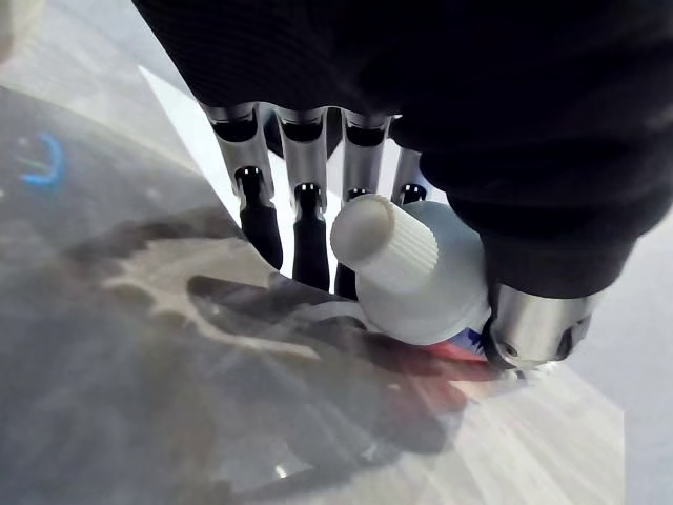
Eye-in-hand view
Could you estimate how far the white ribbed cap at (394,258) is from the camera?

I'd say 9.0 cm.

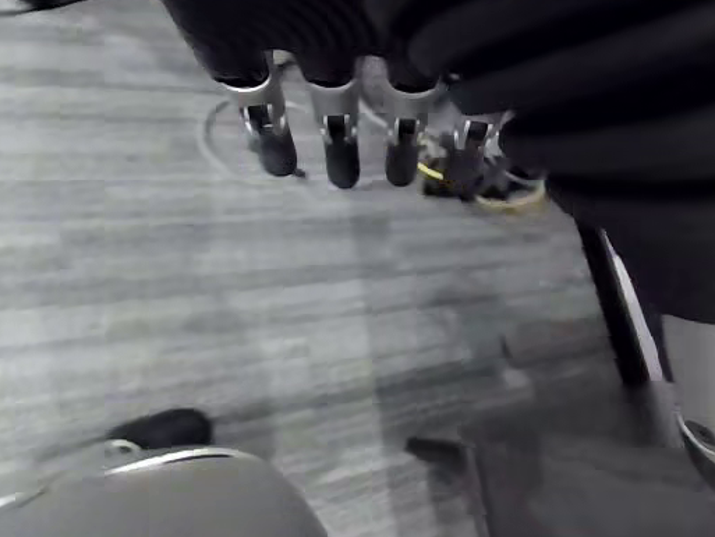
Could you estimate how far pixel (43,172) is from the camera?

I'd say 59.2 cm.

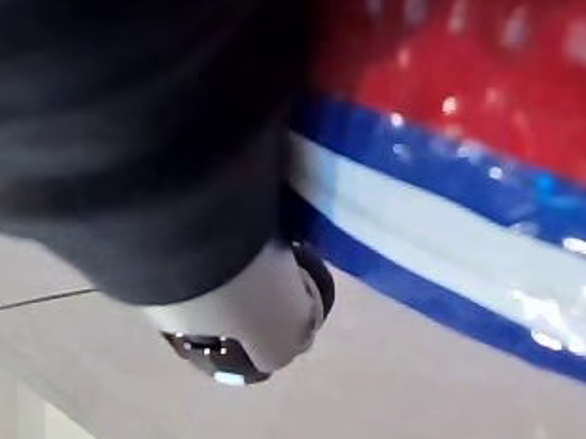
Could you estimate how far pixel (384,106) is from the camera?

I'd say 7.6 cm.

